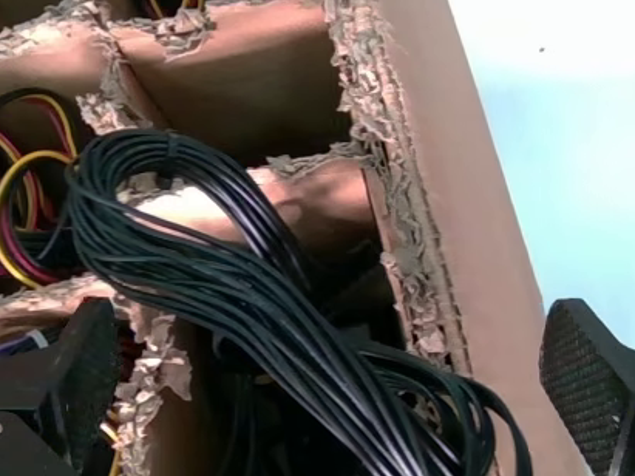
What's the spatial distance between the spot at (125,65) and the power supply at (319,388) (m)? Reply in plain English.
distance from the spot at (125,65) to the power supply at (319,388) is roughly 0.160 meters
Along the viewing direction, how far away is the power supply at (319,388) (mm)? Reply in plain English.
The power supply at (319,388) is at a depth of 129 millimeters.
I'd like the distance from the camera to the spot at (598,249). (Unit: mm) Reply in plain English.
Seen from the camera, the spot at (598,249) lies at a depth of 440 millimeters.
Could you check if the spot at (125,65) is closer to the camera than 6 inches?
no
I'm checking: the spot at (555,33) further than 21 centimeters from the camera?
yes
